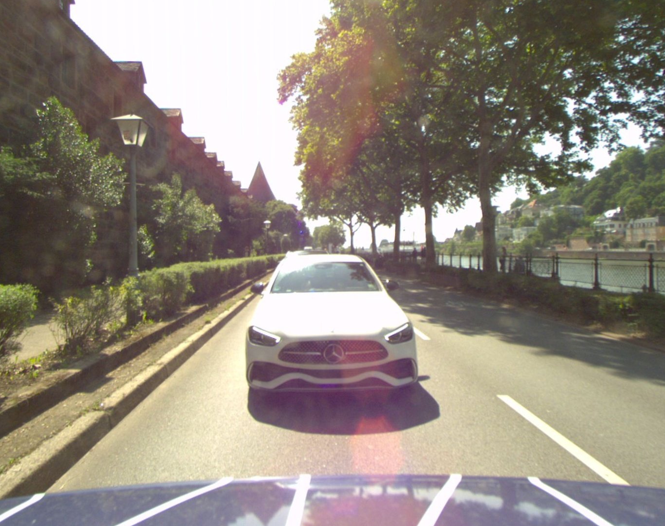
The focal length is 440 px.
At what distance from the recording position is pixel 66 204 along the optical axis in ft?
34.7

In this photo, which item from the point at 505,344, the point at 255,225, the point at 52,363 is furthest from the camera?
the point at 255,225

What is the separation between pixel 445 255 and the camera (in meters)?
39.7

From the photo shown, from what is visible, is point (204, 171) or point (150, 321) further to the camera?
point (204, 171)

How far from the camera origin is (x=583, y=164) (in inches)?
1034

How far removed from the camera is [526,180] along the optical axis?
106 ft

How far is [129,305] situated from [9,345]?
2.92 meters

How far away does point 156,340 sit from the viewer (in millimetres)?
6439

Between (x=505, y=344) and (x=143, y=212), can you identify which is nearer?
(x=505, y=344)

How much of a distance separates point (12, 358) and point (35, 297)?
9782mm

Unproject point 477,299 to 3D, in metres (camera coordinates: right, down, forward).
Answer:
(4.74, 1.22, 15.18)

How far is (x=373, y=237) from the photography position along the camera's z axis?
56216 mm

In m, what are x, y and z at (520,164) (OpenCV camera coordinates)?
(11.34, -6.04, 27.74)

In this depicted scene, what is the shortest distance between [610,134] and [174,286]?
21.0m

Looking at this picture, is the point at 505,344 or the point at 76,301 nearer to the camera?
the point at 505,344

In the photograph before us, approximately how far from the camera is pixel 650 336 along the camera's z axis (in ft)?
26.4

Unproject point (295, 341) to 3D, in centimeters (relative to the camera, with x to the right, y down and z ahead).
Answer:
(-37, 76, 430)

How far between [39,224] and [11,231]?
1218 mm

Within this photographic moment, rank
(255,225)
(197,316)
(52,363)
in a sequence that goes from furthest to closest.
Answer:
1. (255,225)
2. (197,316)
3. (52,363)

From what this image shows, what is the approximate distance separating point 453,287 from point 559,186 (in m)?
16.3

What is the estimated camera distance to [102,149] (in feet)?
54.1

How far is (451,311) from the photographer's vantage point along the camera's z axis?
40.0 feet

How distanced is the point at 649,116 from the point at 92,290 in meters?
22.3
